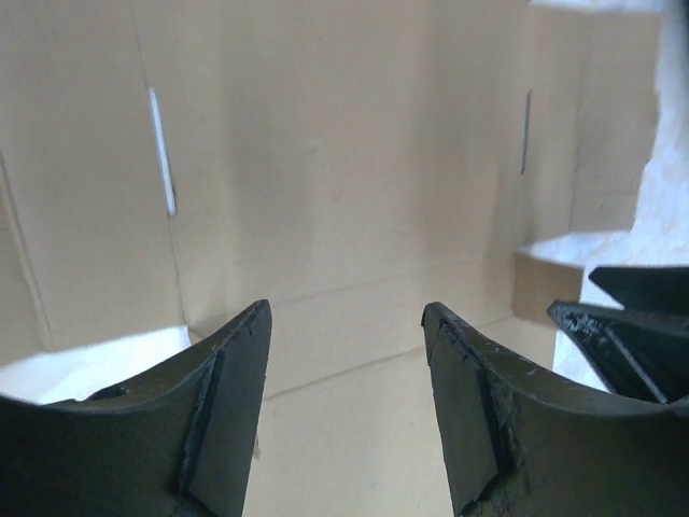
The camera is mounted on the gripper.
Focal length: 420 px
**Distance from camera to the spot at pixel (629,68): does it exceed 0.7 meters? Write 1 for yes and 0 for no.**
0

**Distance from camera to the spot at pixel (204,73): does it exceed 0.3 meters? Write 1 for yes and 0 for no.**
0

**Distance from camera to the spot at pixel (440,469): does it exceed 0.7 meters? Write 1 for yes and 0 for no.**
0

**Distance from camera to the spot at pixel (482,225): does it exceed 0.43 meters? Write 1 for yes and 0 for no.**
0

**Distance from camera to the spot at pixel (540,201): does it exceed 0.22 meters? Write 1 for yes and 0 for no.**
1

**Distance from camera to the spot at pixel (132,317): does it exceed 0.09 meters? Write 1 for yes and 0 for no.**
1

